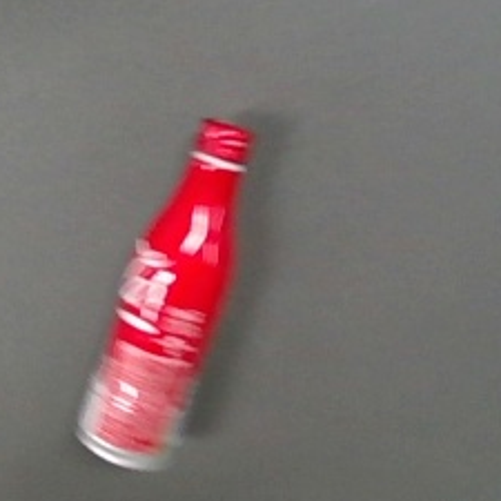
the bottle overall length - 18.9 cm
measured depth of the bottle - 43.3 cm
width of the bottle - 5.4 cm
